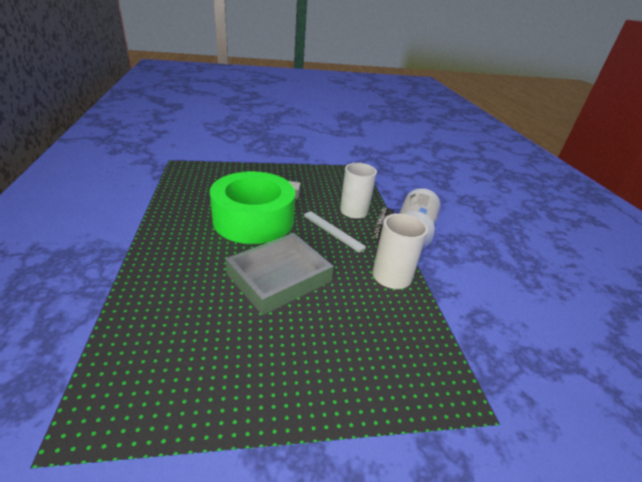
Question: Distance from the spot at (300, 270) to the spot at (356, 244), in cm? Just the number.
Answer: 10

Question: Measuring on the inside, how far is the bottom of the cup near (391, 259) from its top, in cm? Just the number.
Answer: 7

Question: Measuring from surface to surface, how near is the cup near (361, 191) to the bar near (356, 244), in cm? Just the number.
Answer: 4

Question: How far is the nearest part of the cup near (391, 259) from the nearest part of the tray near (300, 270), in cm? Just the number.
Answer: 6

